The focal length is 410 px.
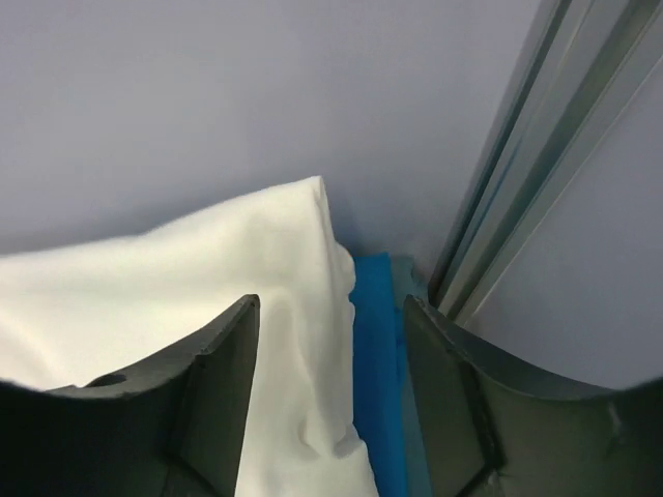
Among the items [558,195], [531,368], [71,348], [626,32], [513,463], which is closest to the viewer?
[513,463]

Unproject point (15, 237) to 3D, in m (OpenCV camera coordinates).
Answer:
(-0.204, -0.010, 0.255)

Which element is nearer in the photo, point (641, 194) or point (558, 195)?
point (641, 194)

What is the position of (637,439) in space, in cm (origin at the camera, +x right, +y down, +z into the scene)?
(3.0, 1.9, 4.0)

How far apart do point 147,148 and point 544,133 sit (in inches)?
6.72

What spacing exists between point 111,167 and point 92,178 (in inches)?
0.64

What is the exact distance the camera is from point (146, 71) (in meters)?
0.152

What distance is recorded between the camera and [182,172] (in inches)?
8.03

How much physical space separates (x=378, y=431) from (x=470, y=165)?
5.77 inches

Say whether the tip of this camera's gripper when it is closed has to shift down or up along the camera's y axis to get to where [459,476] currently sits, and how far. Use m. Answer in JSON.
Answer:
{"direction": "down", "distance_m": 0.029}

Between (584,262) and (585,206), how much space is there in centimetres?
2.3

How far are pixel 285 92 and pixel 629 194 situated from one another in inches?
5.13

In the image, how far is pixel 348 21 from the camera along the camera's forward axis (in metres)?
0.137

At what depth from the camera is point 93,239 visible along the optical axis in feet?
0.846

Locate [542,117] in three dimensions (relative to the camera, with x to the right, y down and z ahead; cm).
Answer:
(7.6, -5.0, 14.8)

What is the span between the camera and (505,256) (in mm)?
231

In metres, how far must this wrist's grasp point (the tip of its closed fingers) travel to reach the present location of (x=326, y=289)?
0.048

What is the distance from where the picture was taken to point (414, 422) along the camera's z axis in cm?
23.4

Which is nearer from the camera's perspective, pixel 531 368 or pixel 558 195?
pixel 531 368

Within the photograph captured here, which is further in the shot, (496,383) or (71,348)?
(71,348)

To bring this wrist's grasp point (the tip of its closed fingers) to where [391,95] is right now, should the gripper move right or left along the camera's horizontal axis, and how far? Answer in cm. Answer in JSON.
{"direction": "right", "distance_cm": 2.4}

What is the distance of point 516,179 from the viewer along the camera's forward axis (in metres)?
0.177

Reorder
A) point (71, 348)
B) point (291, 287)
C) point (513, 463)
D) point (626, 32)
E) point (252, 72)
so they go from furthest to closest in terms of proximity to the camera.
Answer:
1. point (71, 348)
2. point (291, 287)
3. point (252, 72)
4. point (626, 32)
5. point (513, 463)

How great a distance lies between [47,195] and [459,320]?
293 millimetres

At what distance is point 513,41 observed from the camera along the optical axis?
14.5 centimetres

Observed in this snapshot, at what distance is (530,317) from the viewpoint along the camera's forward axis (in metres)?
0.215

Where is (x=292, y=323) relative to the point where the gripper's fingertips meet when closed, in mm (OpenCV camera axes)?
(-19, 15, 50)
